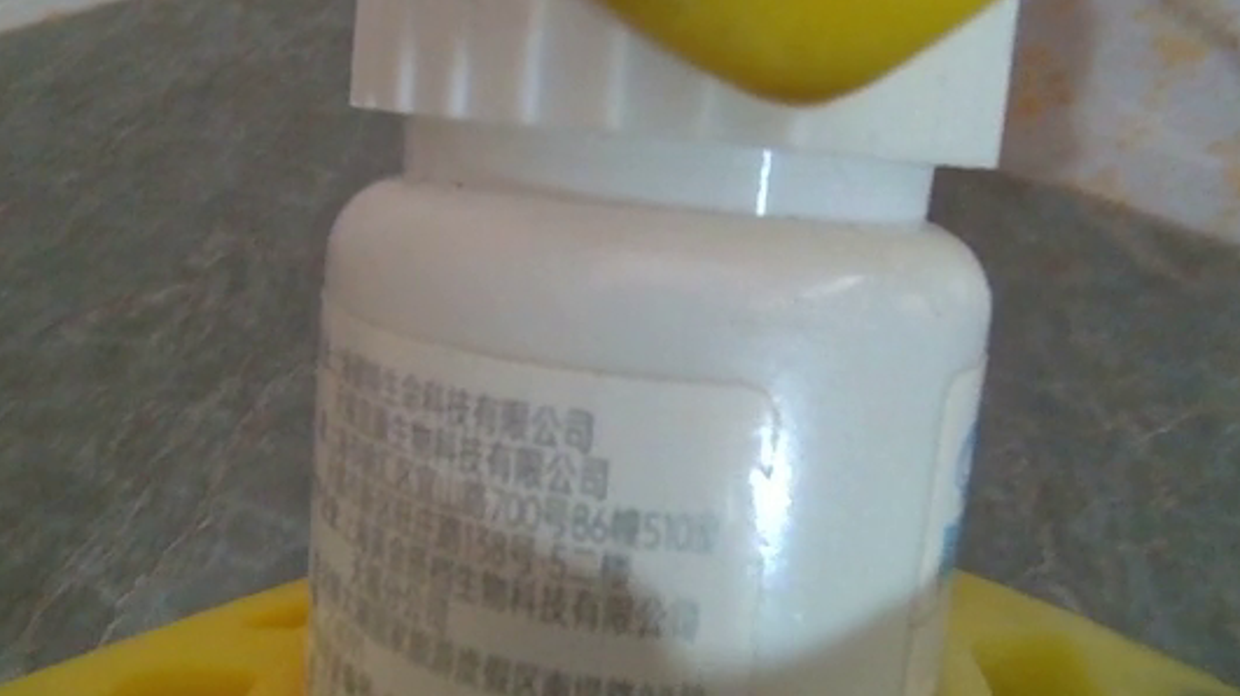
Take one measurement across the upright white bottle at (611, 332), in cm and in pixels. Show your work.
Physical size ≈ 4.2 cm
Endpoints: (323, 308), (984, 365)
Size in the image = √((984 − 323)² + (365 − 308)²) = 663 px
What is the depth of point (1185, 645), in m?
0.29
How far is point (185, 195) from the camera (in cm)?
38.9
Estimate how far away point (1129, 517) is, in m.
0.33
